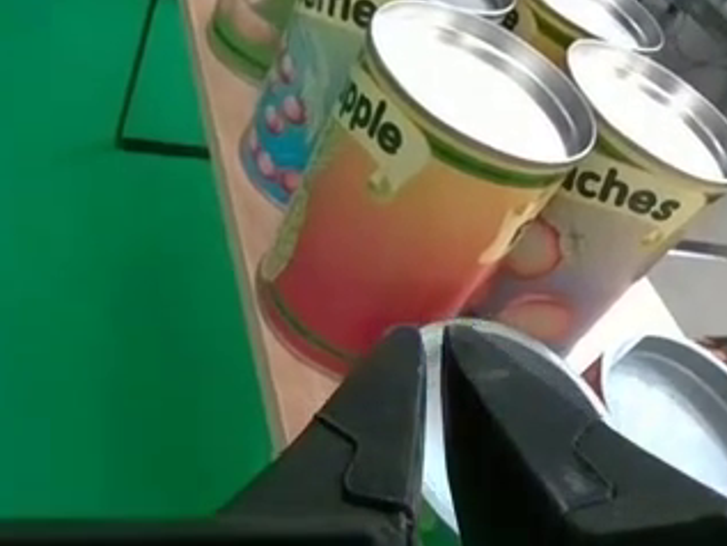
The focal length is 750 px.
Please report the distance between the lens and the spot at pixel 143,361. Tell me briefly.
Measured from the camera, the spot at pixel 143,361 is 15.6 in away.
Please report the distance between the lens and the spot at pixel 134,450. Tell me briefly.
Measured from the camera, the spot at pixel 134,450 is 14.2 in away.
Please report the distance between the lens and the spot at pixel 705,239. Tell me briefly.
Measured from the camera, the spot at pixel 705,239 is 97.6 in away.
